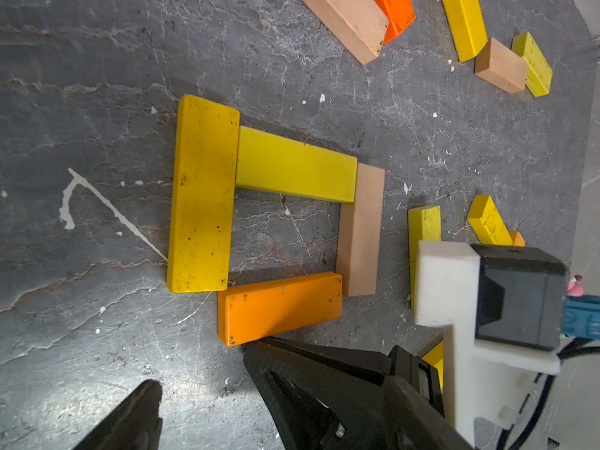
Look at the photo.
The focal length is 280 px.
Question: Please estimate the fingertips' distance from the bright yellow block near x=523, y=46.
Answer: Approximately 44.2 centimeters

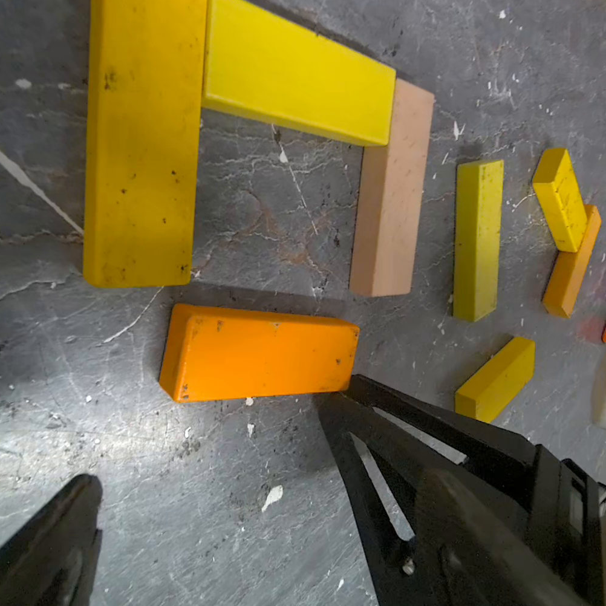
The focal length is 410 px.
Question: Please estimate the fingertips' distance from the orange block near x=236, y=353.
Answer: Approximately 5.3 centimeters

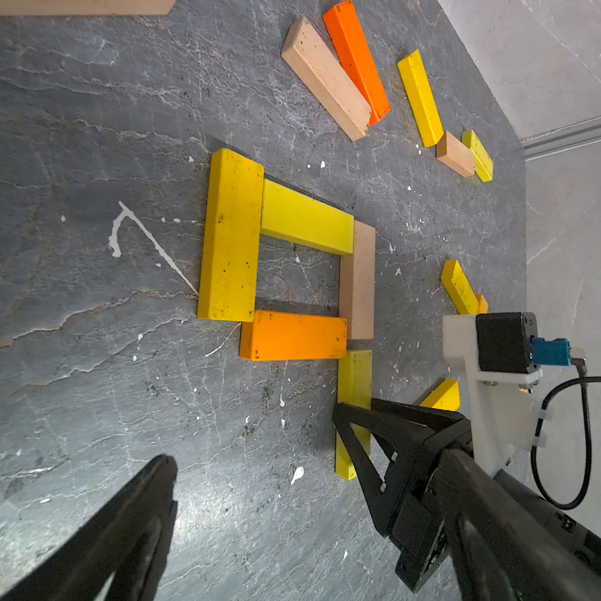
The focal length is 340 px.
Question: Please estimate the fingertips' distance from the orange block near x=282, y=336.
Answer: Approximately 11.8 centimeters

